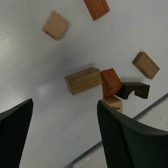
How deep is the small tan block at column 113, row 102 relative to the fingertips, in the gripper's pointing direction? 63 mm
I'm aiming for the small tan block at column 113, row 102: left or right from here? right
Sideways adjustment for the reddish cube at column 110, row 82? right: 84 mm
